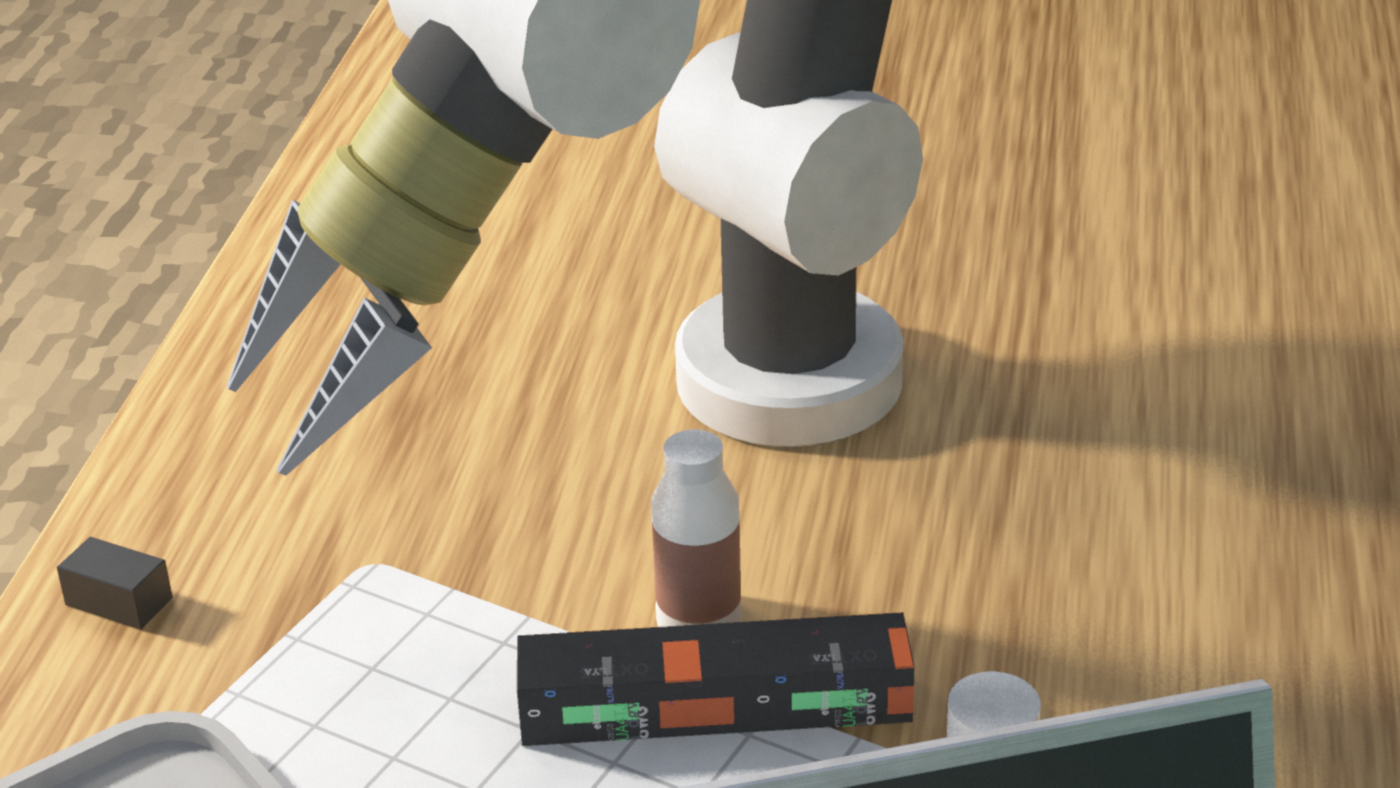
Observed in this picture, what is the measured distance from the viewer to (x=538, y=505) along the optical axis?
1.35m

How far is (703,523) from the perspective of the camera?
1206 mm

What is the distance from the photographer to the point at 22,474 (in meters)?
2.74

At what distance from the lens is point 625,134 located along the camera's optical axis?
1.71 metres

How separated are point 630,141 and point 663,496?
0.54m

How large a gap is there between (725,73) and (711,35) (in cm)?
50.6

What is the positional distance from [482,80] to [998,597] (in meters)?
0.40

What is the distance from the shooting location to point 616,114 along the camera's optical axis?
1126 millimetres

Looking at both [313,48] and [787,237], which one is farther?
[313,48]

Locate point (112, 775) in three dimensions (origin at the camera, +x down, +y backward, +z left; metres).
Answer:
(0.188, -1.175, 0.289)

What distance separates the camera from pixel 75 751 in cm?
117.2

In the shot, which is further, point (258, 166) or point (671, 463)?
point (258, 166)

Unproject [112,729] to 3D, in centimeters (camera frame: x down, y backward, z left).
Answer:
(16.6, -118.4, 29.1)

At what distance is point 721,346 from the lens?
4.651 ft

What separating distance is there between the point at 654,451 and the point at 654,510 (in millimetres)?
176

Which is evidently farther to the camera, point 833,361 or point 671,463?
point 833,361

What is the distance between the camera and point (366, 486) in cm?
137.2
